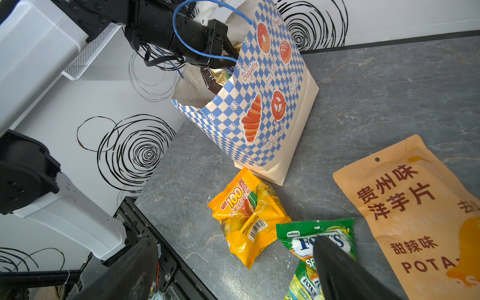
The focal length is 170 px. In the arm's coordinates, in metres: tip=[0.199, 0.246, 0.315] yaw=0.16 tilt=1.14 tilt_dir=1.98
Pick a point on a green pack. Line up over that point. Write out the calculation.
Green pack: at (297, 234)
Spot straight below the gripper: (304, 262)
Error right in the image ≈ -0.006 m
Error up in the image ≈ 0.040 m
Image right, in the arm's axes = (cos(yaw), sin(yaw)) = (cos(0.16), sin(0.16)) = (0.987, 0.159)
Image up, in the arm's axes = (-sin(yaw), cos(yaw)) = (-0.159, 0.987)
Move = error right × image right + error up × image up = -0.006 × (0.987, 0.159) + 0.040 × (-0.159, 0.987) = (-0.012, 0.039) m
Target = tip + move = (0.199, 0.246) + (-0.012, 0.039) = (0.187, 0.285) m
Length of the move = √((-0.012)² + 0.039²) = 0.041 m
Lined up already (within 0.02 m)? 0.041 ≥ 0.02, so no
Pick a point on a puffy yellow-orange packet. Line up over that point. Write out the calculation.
Puffy yellow-orange packet: at (257, 202)
Spot straight below the gripper: (304, 262)
Error right in the image ≈ -0.067 m
Error up in the image ≈ 0.099 m
Image right, in the arm's axes = (cos(yaw), sin(yaw)) = (cos(0.16), sin(0.16)) = (0.987, 0.159)
Image up, in the arm's axes = (-sin(yaw), cos(yaw)) = (-0.159, 0.987)
Move = error right × image right + error up × image up = -0.067 × (0.987, 0.159) + 0.099 × (-0.159, 0.987) = (-0.082, 0.087) m
Target = tip + move = (0.199, 0.246) + (-0.082, 0.087) = (0.117, 0.333) m
Length of the move = √((-0.082)² + 0.087²) = 0.120 m
Lined up already (within 0.02 m)? 0.120 ≥ 0.02, so no
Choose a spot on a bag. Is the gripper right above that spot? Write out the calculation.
Bag: at (252, 120)
Spot straight below the gripper: (304, 262)
Error right in the image ≈ -0.017 m
Error up in the image ≈ 0.180 m
Image right, in the arm's axes = (cos(yaw), sin(yaw)) = (cos(0.16), sin(0.16)) = (0.987, 0.159)
Image up, in the arm's axes = (-sin(yaw), cos(yaw)) = (-0.159, 0.987)
Move = error right × image right + error up × image up = -0.017 × (0.987, 0.159) + 0.180 × (-0.159, 0.987) = (-0.045, 0.175) m
Target = tip + move = (0.199, 0.246) + (-0.045, 0.175) = (0.154, 0.421) m
Length of the move = √((-0.045)² + 0.175²) = 0.181 m
Lined up (within 0.02 m)? 0.181 ≥ 0.02, so no
